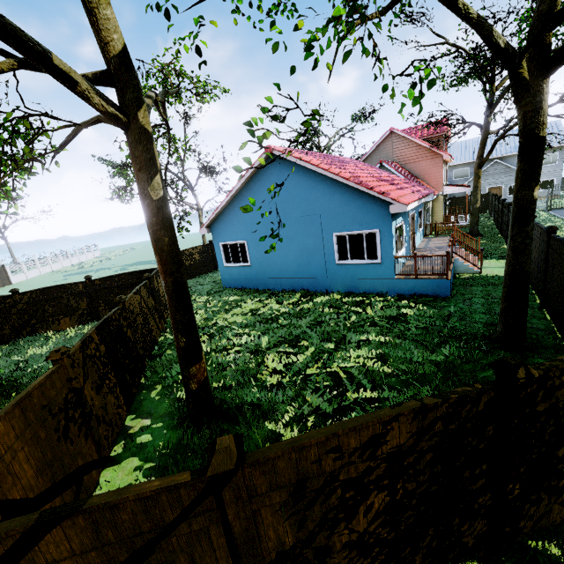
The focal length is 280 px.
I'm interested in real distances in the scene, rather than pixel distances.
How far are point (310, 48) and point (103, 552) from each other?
5.56 meters

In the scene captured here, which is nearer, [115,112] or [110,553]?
[110,553]

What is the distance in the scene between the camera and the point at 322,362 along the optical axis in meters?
7.78

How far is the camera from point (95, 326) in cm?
642

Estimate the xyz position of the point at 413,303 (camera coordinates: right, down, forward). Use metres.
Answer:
(4.98, 0.82, 10.66)

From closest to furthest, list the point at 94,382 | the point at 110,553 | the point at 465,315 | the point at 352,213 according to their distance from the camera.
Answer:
the point at 110,553, the point at 94,382, the point at 465,315, the point at 352,213

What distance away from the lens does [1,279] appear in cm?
3419

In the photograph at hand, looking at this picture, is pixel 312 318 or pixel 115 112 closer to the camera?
pixel 115 112

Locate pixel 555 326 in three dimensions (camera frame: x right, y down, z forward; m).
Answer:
(7.66, 1.25, 7.90)

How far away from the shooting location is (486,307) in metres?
9.70

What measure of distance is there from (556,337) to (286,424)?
7613mm

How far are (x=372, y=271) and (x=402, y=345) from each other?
466cm

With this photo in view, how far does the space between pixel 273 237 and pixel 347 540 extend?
374cm

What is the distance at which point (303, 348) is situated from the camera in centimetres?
897

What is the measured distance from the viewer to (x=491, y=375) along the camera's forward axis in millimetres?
6398

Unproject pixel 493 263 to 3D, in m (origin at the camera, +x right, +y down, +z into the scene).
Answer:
(10.68, -0.91, 14.27)

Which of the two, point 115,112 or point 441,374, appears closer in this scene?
point 115,112

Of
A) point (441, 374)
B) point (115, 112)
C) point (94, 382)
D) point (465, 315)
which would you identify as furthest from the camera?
point (465, 315)

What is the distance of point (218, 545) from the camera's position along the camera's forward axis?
2.54 metres

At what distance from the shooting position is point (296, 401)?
638 centimetres

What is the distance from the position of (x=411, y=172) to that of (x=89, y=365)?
92.2 ft

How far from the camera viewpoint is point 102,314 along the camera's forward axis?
46.2ft

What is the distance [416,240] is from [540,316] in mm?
8804
